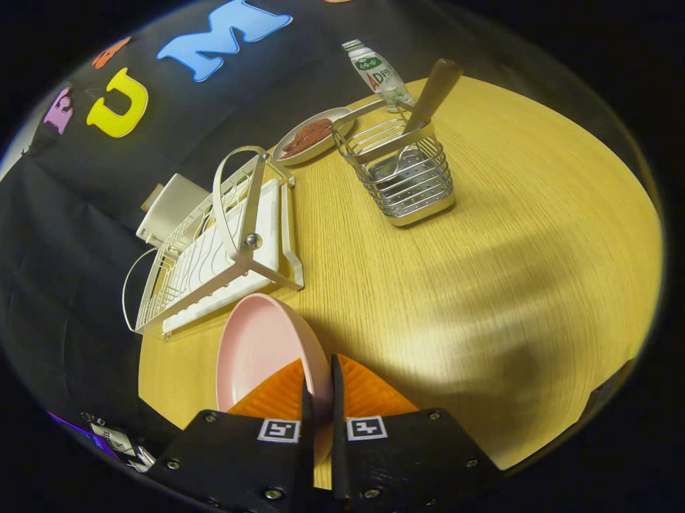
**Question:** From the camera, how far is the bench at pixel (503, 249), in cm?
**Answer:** 14.2

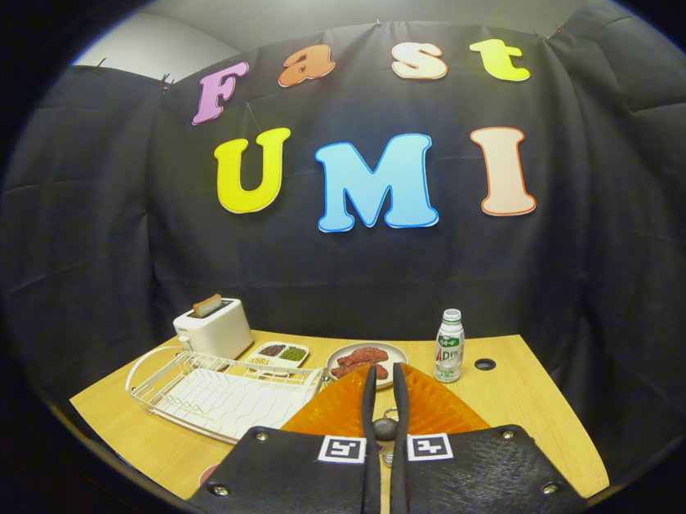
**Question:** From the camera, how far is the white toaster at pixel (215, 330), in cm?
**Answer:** 61.4

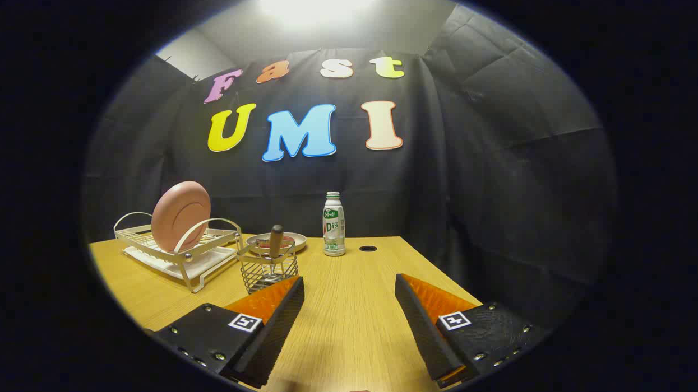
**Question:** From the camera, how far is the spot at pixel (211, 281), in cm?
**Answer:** 24.8

